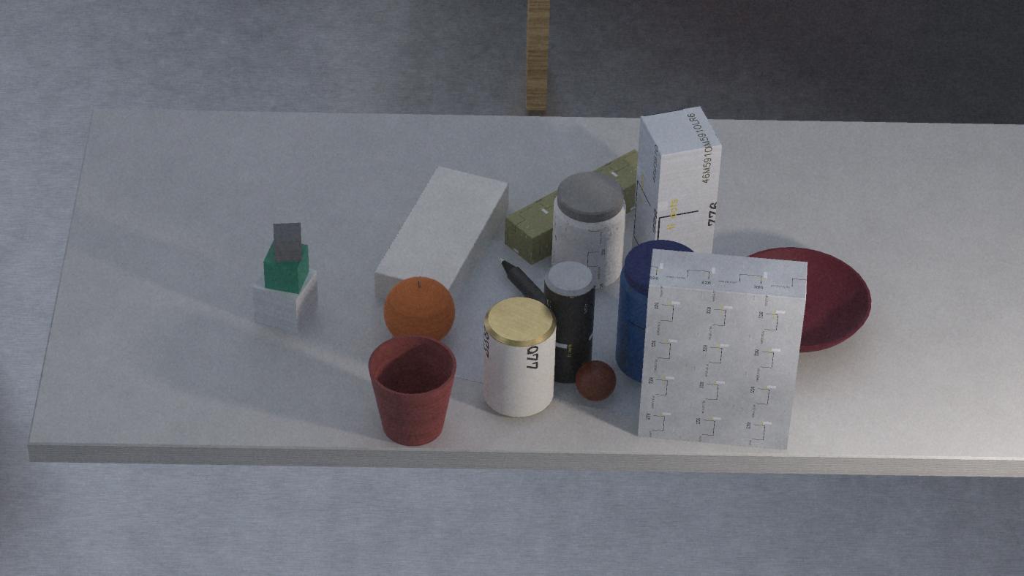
[INFO] the ball seen at (595, 380) distance from lens: 2.73 m.
[INFO] distance from camera to the surface at (514, 387): 2.70 m.
[INFO] closer to camera (the surface at (660, 101) vs the can seen at (518, 357)): The can seen at (518, 357).
[INFO] estimated 3D distance, the can seen at (518, 357) to the block seen at (285, 272): 0.28 m.
[INFO] depth at the surface at (643, 392): 2.68 m.
[INFO] the block seen at (285, 272) observed depth: 2.78 m.
